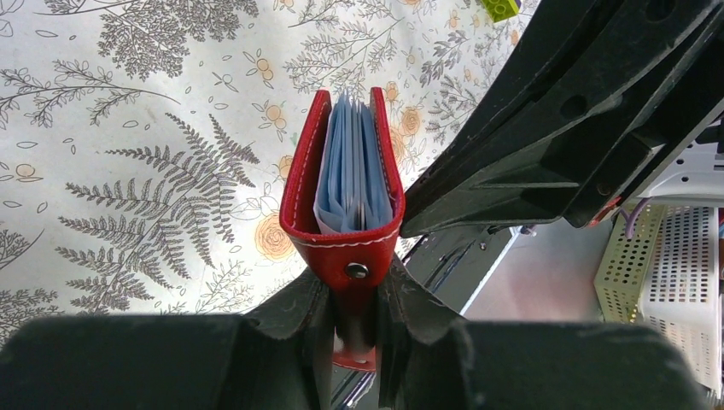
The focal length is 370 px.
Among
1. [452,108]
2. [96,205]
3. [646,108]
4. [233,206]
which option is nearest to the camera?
[646,108]

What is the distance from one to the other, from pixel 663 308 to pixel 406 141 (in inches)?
23.77

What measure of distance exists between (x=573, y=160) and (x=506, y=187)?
0.101 feet

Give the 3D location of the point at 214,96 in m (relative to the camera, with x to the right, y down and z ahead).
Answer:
(-0.107, -0.081, 0.261)

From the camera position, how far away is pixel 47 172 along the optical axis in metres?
0.206

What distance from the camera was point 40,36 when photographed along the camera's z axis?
20.1 centimetres

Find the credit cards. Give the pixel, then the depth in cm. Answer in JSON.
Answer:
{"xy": [352, 175], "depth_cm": 10.5}

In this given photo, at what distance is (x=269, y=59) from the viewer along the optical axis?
285 millimetres

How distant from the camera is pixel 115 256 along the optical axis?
229 millimetres

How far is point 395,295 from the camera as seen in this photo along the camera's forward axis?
9.0 cm

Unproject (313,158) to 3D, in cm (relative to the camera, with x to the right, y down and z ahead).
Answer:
(-1.5, -1.5, 11.1)

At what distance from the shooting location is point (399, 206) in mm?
96

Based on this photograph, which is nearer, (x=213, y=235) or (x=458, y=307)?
(x=213, y=235)

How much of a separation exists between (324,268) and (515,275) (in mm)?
519

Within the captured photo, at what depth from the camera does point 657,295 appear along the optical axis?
2.183 ft

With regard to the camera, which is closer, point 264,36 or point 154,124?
point 154,124

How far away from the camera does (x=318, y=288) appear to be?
0.316ft

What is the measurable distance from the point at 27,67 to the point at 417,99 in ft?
1.030
